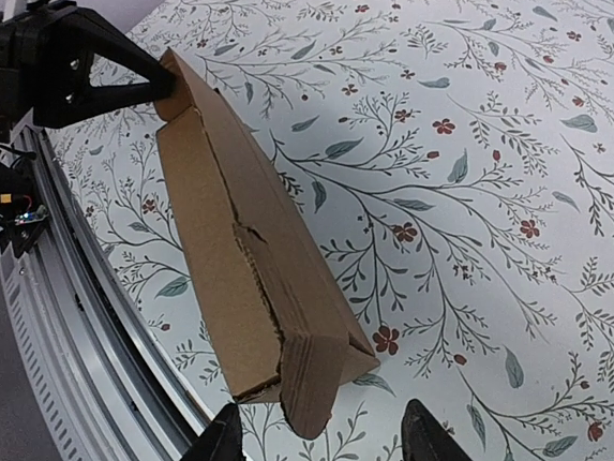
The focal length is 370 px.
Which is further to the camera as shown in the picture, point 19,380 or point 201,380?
point 19,380

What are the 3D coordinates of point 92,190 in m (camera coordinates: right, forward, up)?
(-0.244, 0.367, 0.046)

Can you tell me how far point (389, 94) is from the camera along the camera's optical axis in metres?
0.296

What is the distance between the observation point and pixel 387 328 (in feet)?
0.727

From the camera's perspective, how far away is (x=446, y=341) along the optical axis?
20.8cm

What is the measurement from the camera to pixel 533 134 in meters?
0.242

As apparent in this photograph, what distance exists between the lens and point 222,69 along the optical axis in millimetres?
381

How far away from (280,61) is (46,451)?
0.468 meters

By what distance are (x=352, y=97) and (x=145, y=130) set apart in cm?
23.5

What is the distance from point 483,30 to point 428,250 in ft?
0.797

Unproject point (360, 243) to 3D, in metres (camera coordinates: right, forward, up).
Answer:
(0.037, 0.250, -0.009)

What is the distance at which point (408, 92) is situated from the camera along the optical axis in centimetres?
29.1

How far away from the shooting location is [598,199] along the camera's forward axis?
0.678 feet

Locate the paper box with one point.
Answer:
[251,265]

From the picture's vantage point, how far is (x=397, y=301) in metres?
0.227

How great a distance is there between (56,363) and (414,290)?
0.335 meters

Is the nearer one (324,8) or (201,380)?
(201,380)

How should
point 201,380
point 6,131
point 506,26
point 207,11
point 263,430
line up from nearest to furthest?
point 6,131, point 263,430, point 201,380, point 506,26, point 207,11
